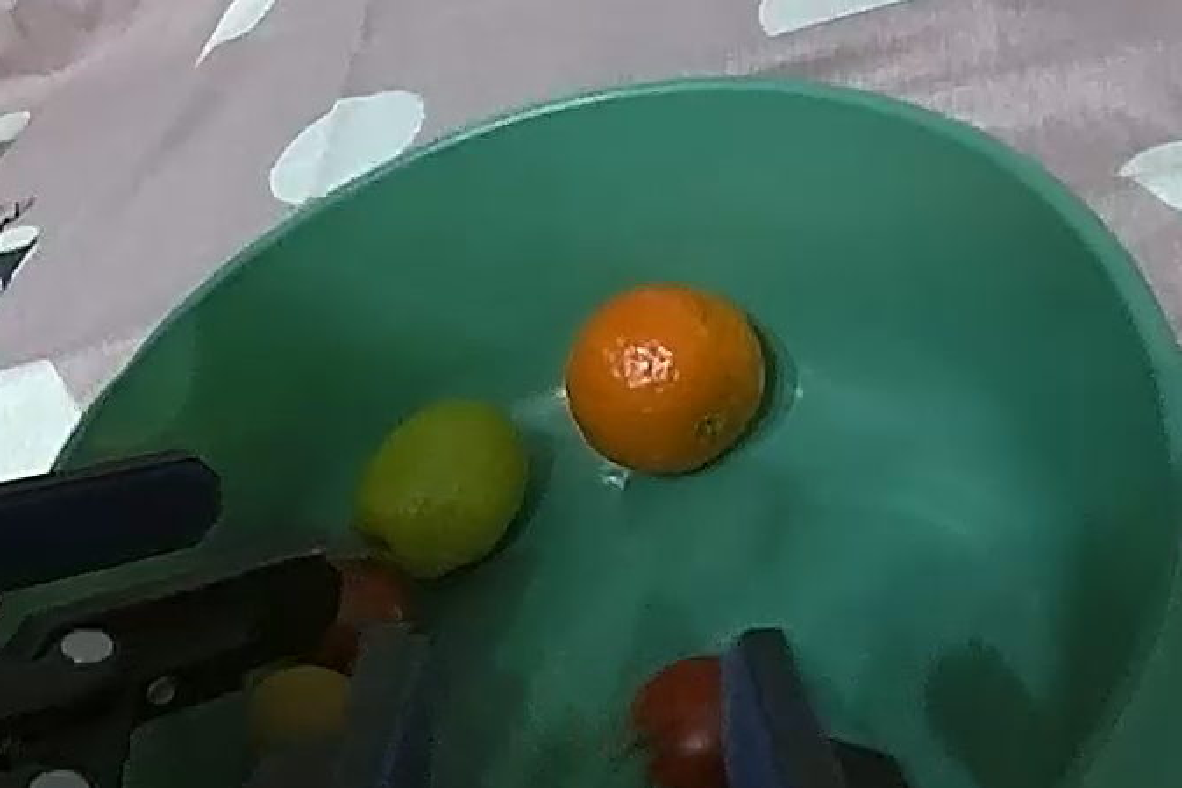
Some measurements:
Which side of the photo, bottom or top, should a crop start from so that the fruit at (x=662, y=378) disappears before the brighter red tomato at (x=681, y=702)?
top
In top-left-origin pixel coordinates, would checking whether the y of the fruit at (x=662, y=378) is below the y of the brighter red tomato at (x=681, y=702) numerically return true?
yes
